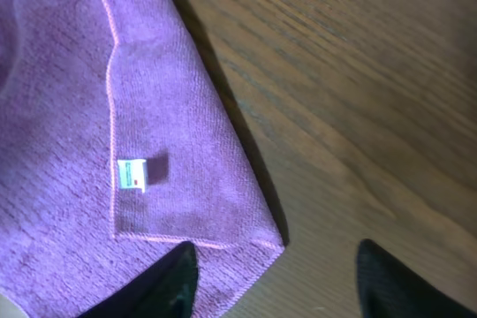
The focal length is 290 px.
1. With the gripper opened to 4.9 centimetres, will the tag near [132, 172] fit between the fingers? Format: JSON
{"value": true}
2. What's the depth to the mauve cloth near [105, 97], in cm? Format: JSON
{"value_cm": 21.4}
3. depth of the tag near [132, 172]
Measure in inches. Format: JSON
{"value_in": 8.4}
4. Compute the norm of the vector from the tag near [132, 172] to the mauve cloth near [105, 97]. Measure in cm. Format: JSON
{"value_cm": 6.0}
